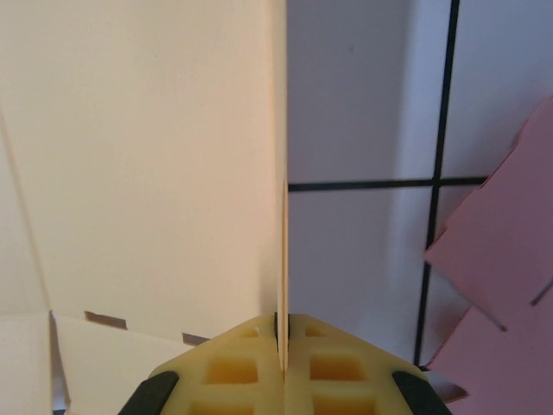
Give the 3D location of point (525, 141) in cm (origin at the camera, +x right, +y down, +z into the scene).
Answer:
(11.3, -3.2, 15.3)

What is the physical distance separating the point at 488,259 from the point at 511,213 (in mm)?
25

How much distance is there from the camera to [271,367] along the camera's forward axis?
0.065 metres

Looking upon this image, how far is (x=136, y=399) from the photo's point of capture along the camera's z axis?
0.182ft

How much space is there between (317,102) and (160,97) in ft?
0.198

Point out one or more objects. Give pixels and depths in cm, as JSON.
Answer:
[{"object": "flat pink cut-out sheet", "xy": [501, 259], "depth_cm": 16.7}]

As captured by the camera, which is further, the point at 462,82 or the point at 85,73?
the point at 462,82

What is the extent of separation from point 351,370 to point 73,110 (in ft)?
0.405

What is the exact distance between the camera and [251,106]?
4.81 inches

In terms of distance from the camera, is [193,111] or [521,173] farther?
[521,173]

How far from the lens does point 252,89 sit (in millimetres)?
121

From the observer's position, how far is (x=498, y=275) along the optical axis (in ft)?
0.554

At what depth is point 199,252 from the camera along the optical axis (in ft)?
0.429

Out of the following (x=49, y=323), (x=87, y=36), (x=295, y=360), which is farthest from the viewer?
(x=49, y=323)

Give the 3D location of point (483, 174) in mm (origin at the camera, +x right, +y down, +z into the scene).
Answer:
(96, -17, 156)

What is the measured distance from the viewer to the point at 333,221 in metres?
0.151

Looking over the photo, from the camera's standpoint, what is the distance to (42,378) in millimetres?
138

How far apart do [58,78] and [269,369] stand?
0.121 m
